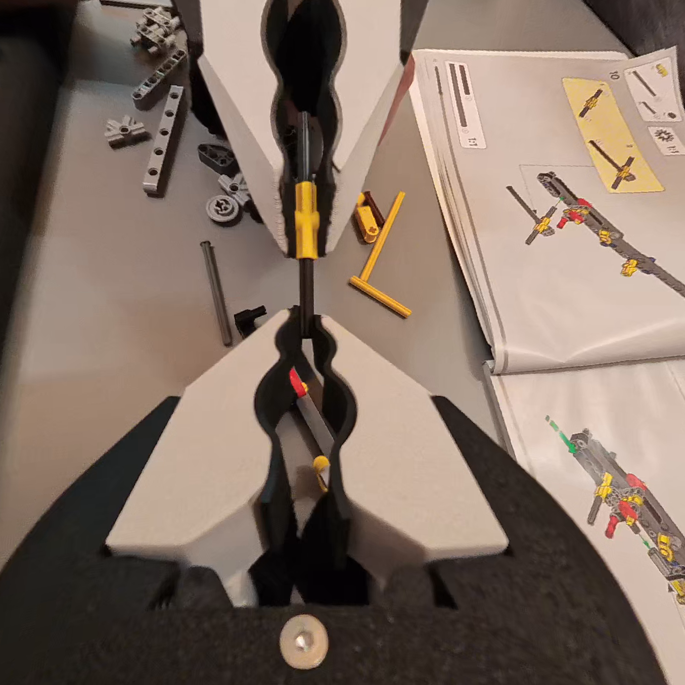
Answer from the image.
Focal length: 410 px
How far is the open instruction booklet at (587, 212) from where the picture was taken?
0.278 metres
nearer the camera? the surface at (610, 575) or the surface at (221, 147)
The surface at (610, 575)
the depth at the surface at (28, 200)?
0.217 metres
How far away does the surface at (633, 503) sit from the point where this was shot?
0.207 metres
How far into the scene is the surface at (339, 482), counting from the camera?
0.074 metres
At what distance from the camera does the surface at (307, 141) appear?
0.133 metres
